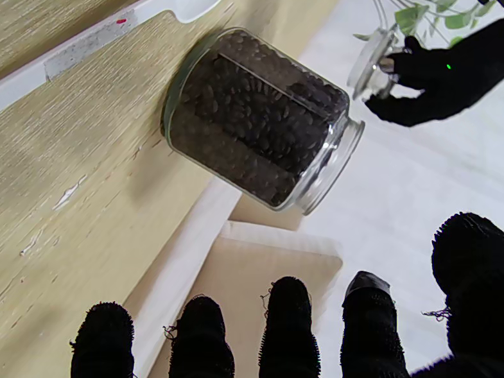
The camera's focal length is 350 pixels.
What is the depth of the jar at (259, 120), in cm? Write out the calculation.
True span ≈ 10.9 cm
Endpoints: (223, 179), (296, 61)
Apparent span = √((296 − 223)² + (179 − 61)²) = 139 px
Depth = focal length × true span ÷ apparent span = 350 × 10.9 ÷ 139 = 27.4 cm
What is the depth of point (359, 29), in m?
0.912
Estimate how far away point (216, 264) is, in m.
0.581
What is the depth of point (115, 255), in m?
0.360
